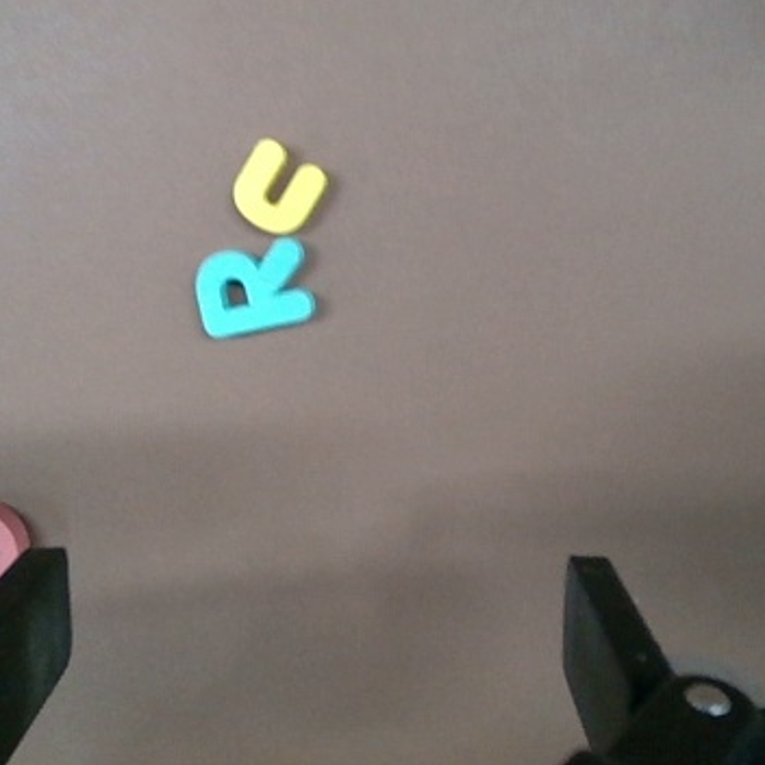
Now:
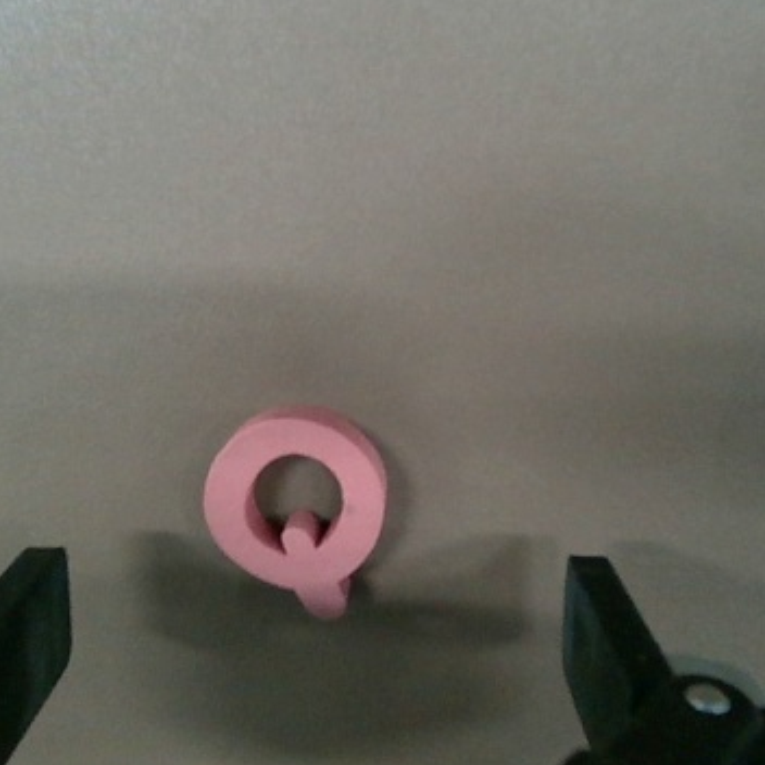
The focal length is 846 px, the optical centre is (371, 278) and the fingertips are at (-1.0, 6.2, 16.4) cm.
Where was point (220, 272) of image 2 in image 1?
out of view
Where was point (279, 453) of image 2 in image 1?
out of view
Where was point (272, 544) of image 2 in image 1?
out of view
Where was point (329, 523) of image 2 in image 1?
[1, 563]
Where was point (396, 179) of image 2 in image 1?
out of view
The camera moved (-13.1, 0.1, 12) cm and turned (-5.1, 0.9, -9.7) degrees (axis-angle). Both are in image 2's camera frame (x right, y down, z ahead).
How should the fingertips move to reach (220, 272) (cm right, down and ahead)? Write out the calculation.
Match in image 1: out of view, so can't triangulate
Depth ≈ 15.3 cm
Right of the camera = (x − centre x) × depth ÷ focal length = (220 − 371) × 15.3 ÷ 846 = -2.7 cm
Down from the camera = (y − centre y) × depth ÷ focal length = (272 − 278) × 15.3 ÷ 846 = -0.1 cm
Offset = (right, down, depth) − fingertips = (-2.7, -0.1, 15.3) − (-1.0, 6.2, 16.4) = (-1.7, -6.3, -1.1) cm
Between the fingers? no
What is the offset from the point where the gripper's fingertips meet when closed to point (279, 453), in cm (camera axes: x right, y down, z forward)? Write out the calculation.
Match in image 1: out of view, so can't triangulate
Depth ≈ 14.8 cm
Right of the camera = (x − centre x) × depth ÷ focal length = (279 − 371) × 14.8 ÷ 846 = -1.6 cm
Down from the camera = (y − centre y) × depth ÷ focal length = (453 − 278) × 14.8 ÷ 846 = 3.1 cm
Offset = (right, down, depth) − fingertips = (-1.6, 3.1, 14.8) − (-1.0, 6.2, 16.4) = (-0.6, -3.1, -1.6) cm
Between the fingers? no
